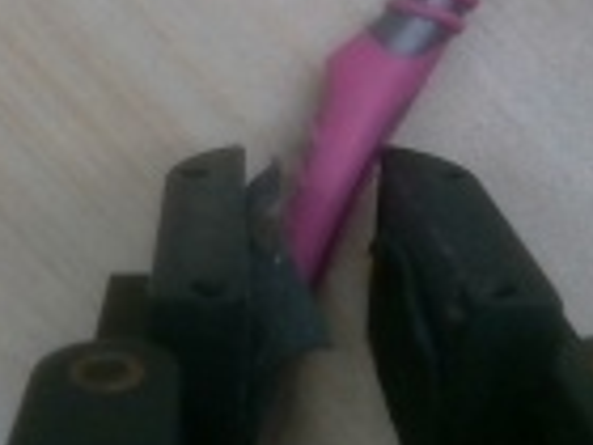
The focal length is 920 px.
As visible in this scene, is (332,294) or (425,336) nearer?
(425,336)

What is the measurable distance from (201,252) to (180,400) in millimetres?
15

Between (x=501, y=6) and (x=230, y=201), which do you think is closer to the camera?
(x=230, y=201)

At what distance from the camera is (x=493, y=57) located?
4.81 inches

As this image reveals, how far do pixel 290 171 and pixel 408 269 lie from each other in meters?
0.037

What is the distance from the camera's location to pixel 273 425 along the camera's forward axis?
0.123 meters

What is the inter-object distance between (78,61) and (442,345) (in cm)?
6.6

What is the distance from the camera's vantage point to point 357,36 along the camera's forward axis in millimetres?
120

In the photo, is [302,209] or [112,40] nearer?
[302,209]

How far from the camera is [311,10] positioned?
0.393 ft

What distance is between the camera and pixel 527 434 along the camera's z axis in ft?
0.249

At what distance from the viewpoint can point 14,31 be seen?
0.384 feet

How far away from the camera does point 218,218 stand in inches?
3.30

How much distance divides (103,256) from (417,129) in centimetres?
4.4

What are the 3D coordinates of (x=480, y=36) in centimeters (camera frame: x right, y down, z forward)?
(2.4, -2.5, 12.2)

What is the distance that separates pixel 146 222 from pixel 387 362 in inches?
1.68

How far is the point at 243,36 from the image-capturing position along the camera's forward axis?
119mm

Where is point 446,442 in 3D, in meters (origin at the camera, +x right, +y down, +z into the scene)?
(0.012, 0.017, 0.076)

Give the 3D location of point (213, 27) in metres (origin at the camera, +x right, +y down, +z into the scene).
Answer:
(-0.011, -0.026, 0.119)

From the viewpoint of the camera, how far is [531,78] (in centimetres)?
12.3
